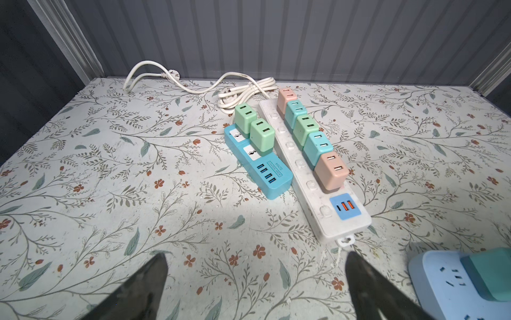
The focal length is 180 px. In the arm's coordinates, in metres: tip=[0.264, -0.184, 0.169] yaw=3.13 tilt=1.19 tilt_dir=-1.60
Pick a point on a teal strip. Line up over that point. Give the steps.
Teal strip: at (259, 171)
Going straight down, the gripper lands at: (248, 301)
Gap right in the image ~ 0.015 m
Gap up in the image ~ 0.156 m
Image right, in the arm's axes = (cos(yaw), sin(yaw)) = (cos(3.13), sin(3.13)) = (-1.000, 0.012)
Image up, in the arm's axes = (-sin(yaw), cos(yaw)) = (-0.012, -1.000)
Move = gap right * image right + gap up * image up = 0.015 * (-1.000, 0.012) + 0.156 * (-0.012, -1.000) = (-0.017, -0.156) m
Goal = tip + move = (0.264, -0.184) + (-0.017, -0.156) = (0.247, -0.340) m
Length of the move = sqrt((-0.017)**2 + (-0.156)**2) = 0.157 m
Already lined up (within 0.02 m)? 0.157 >= 0.02, so no
